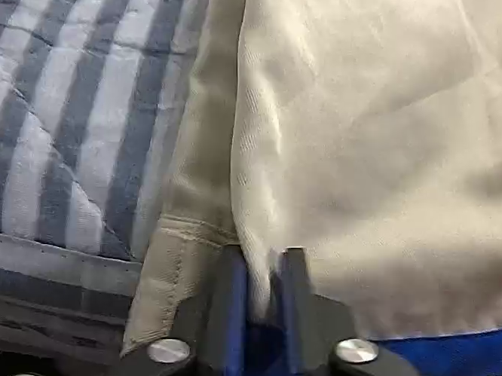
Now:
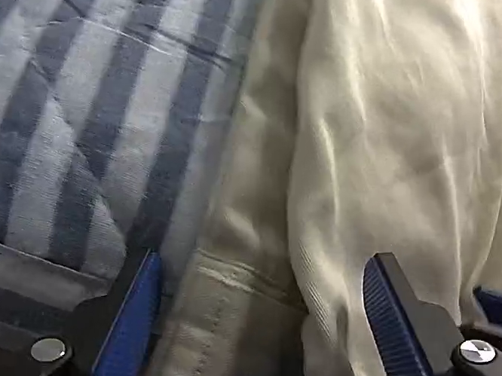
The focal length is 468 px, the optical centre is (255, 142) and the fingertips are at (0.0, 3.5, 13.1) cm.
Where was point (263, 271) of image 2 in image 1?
[218, 224]
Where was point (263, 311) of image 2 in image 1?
[220, 259]
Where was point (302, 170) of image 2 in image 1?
[240, 124]
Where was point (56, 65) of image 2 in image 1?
[32, 86]
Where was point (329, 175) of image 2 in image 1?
[268, 121]
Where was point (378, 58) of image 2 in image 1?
[331, 15]
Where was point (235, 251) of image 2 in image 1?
[191, 210]
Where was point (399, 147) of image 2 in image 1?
[366, 90]
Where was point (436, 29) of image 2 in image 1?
out of view
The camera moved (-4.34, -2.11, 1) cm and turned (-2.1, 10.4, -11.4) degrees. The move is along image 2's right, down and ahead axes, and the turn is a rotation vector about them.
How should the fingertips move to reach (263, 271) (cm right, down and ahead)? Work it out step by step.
Same point in image 1: (218, 224)
Lens distortion: small
Without the rotation = (218, 224) rotated by (2.1, -10.4, 11.4) degrees = (117, 191)
Disparity in x = 117 - 263 = -146 px
Pixels from centre = 117 - 255 = -138 px
Depth = (focal length · move right - pixels from centre · move ahead) / disparity = (468 · (-4.34) - (-138) · 1) / (-146) = (-2031.12 - (-138)) / (-146) = -1893.12 / (-146) = 13.0 cm
Right of the camera = (x - centre x) · depth / focal length = (263 - 255) · 13.0 / 468 = 0.2 cm
Down from the camera = (y - centre y) · depth / focal length = (271 - 142) · 13.0 / 468 = 3.6 cm
Offset = (right, down, depth) - fingertips = (0.2, 3.6, 13.0) - (0.0, 3.5, 13.1) = (0.2, 0.1, -0.1) cm
Between the fingers? yes
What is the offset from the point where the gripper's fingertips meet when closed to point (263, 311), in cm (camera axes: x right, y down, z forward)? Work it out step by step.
Same point in image 1: (220, 259)
Lens distortion: small
Without the rotation = (220, 259) rotated by (2.1, -10.4, 11.4) degrees = (112, 227)
Disparity in x = 112 - 263 = -151 px
Pixels from centre = 112 - 255 = -143 px
Depth = (focal length · move right - pixels from centre · move ahead) / disparity = (468 · (-4.34) - (-143) · 1) / (-151) = (-2031.12 - (-143)) / (-151) = -1888.12 / (-151) = 12.5 cm
Right of the camera ≈ 0.2 cm
Down from the camera ≈ 4.7 cm
Offset = (right, down, depth) - fingertips = (0.2, 4.7, 12.5) - (0.0, 3.5, 13.1) = (0.2, 1.2, -0.6) cm
Between the fingers? maybe
